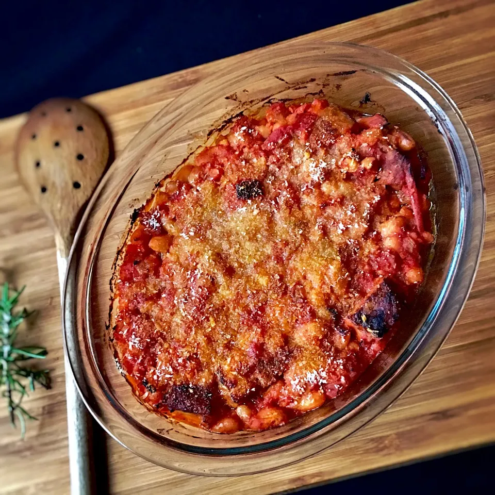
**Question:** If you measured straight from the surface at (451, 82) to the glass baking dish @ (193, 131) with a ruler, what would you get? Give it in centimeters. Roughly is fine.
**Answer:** 16

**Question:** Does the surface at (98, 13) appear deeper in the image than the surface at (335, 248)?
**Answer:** yes

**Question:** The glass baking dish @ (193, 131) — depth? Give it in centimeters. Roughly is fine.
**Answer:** 47

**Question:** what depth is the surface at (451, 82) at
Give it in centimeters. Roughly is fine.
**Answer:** 46

